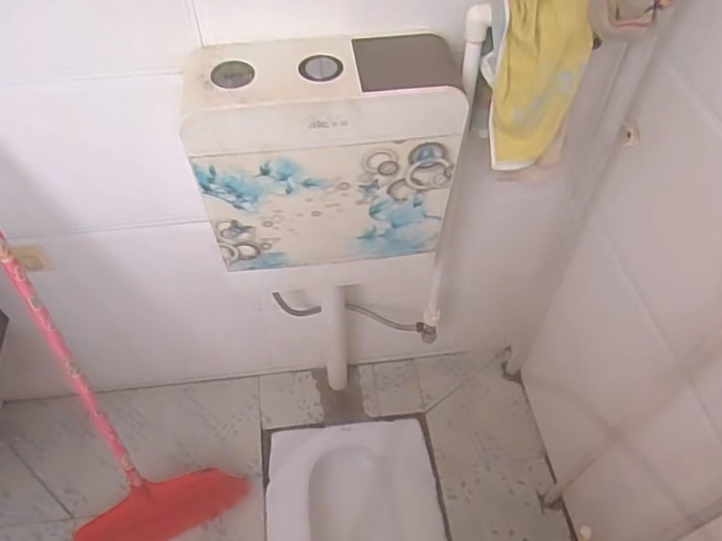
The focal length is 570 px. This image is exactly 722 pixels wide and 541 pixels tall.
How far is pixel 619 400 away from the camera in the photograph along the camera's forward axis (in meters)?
1.060

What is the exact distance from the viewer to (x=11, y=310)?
1.148 m

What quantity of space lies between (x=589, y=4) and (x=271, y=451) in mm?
1152

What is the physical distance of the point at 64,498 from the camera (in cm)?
131.6

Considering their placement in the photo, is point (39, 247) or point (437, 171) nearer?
point (437, 171)

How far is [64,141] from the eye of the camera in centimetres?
93.4

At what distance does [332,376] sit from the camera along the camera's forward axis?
143.4cm

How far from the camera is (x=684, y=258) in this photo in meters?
0.806

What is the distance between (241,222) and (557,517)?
39.13 inches

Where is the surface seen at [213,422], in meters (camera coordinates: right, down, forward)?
(-0.368, 0.381, 1.415)

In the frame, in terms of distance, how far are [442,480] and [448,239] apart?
63.9cm

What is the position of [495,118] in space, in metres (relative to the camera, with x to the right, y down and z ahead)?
(0.177, -0.202, 0.760)

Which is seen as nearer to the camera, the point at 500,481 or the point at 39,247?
the point at 39,247

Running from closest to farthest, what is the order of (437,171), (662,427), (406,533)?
(437,171), (662,427), (406,533)

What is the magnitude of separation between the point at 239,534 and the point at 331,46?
1.071m

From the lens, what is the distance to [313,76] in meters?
0.700

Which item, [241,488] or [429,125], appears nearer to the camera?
[429,125]

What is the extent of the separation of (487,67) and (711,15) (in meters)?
0.268

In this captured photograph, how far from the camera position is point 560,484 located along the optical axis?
127.2 centimetres

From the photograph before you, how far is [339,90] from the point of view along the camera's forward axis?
690 mm

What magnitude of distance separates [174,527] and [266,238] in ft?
2.573

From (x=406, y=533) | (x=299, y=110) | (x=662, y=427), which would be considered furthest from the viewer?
(x=406, y=533)

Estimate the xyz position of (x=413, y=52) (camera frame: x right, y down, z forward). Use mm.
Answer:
(68, -284, 746)
